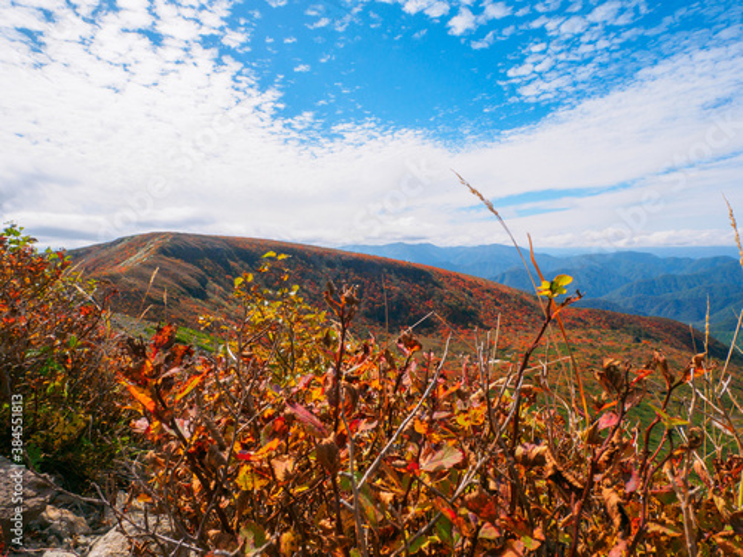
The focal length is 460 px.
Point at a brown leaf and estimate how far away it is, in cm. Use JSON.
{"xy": [615, 511], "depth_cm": 45.8}
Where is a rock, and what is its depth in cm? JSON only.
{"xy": [64, 522], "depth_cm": 100.7}
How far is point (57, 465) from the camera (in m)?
1.179
